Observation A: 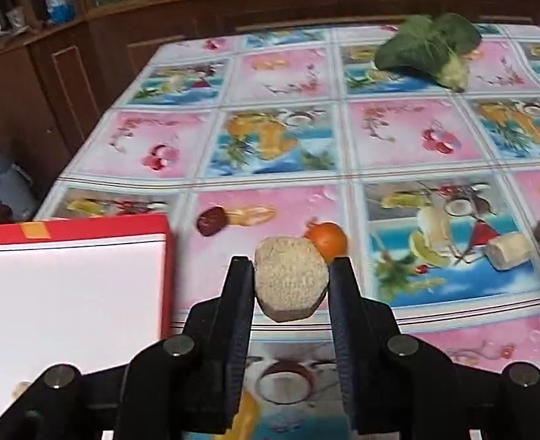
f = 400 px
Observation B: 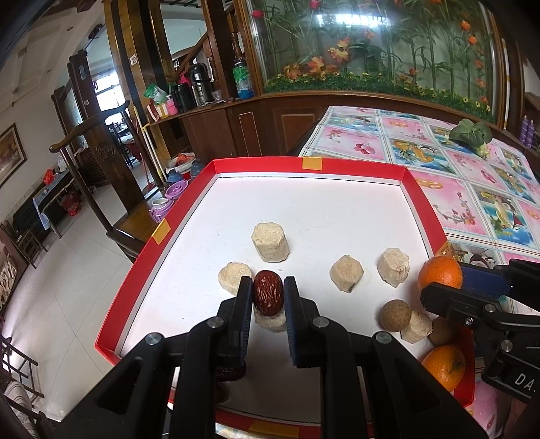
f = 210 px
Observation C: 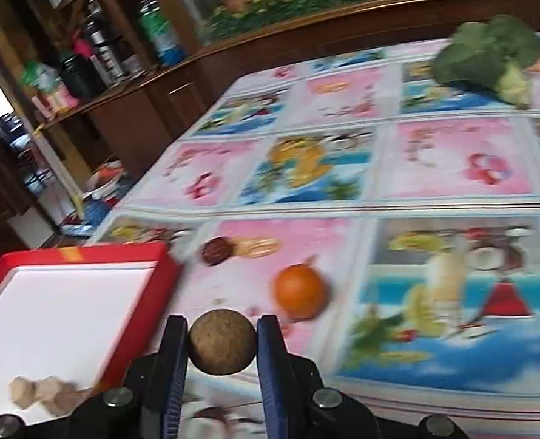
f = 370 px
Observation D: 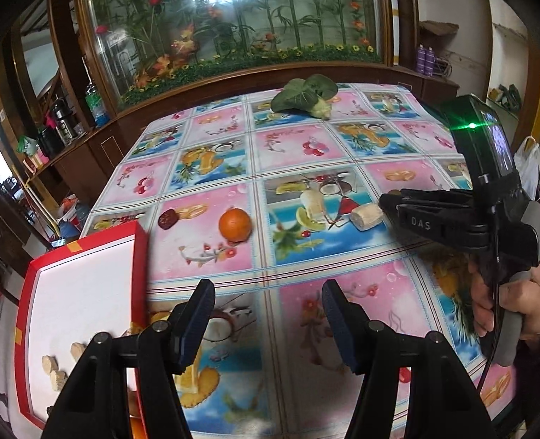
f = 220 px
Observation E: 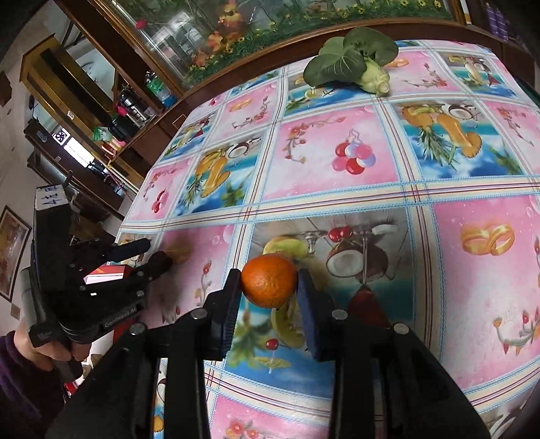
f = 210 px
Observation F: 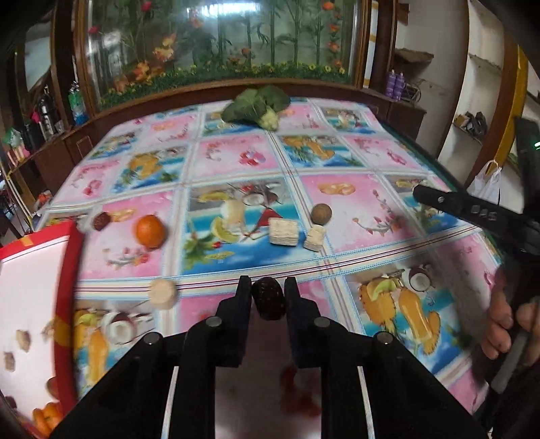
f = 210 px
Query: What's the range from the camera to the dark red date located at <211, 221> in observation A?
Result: ~32.4 centimetres
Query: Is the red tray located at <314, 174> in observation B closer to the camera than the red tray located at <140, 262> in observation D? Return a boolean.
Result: false
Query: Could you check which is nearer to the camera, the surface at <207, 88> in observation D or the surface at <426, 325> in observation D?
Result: the surface at <426, 325> in observation D
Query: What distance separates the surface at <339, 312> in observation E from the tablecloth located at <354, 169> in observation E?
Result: ~12.6 centimetres
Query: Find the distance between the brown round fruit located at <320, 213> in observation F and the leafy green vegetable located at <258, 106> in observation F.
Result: ~28.3 centimetres
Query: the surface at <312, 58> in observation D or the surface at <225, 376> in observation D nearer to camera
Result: the surface at <225, 376> in observation D
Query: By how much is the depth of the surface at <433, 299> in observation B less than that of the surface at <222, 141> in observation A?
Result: 34.2 centimetres
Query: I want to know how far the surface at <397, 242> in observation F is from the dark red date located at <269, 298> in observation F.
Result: ~17.7 centimetres
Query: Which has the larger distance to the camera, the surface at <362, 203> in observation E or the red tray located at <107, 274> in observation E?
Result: the red tray located at <107, 274> in observation E
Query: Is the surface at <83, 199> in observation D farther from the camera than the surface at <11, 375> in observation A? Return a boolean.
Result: true
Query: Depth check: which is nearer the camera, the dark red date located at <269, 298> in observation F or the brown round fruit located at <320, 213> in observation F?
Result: the dark red date
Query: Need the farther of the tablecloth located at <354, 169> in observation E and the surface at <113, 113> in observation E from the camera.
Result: the surface at <113, 113> in observation E
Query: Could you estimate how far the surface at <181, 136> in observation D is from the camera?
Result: ~43.6 centimetres
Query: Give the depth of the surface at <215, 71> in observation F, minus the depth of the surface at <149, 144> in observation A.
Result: 53.1 centimetres
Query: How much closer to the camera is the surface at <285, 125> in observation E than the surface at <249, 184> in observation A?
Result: 11.6 centimetres
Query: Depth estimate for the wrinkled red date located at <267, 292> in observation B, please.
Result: ~11.3 centimetres
